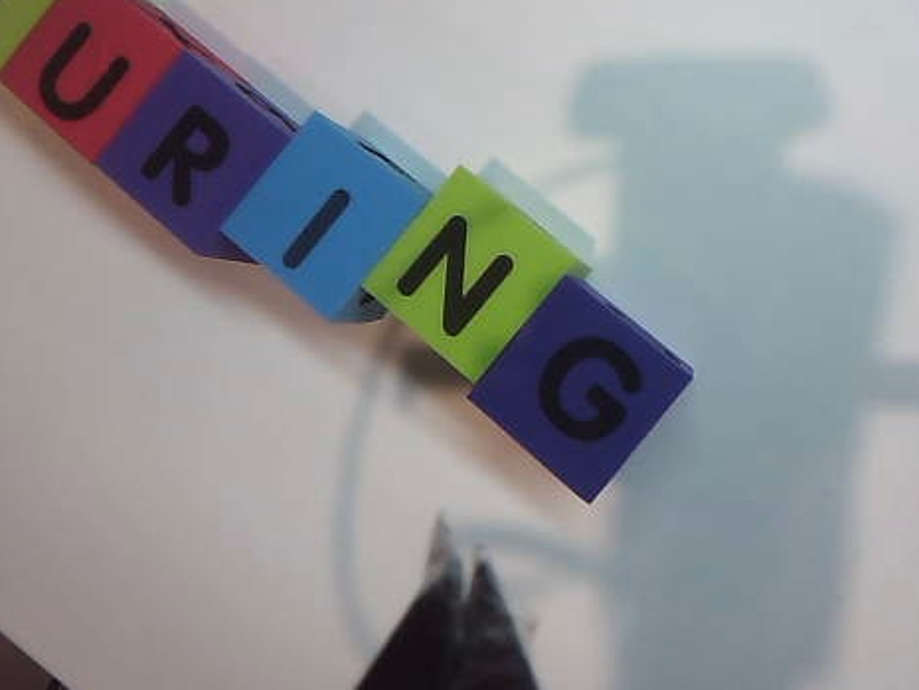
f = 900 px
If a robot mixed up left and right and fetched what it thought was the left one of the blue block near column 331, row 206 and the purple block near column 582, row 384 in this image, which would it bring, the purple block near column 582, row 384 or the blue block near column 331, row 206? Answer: the purple block
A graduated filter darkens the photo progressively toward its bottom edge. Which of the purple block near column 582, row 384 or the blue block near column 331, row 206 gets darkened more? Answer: the purple block
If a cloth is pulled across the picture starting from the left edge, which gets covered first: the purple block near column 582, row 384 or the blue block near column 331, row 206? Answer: the blue block
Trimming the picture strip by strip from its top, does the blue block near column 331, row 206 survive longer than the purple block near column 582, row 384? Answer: no
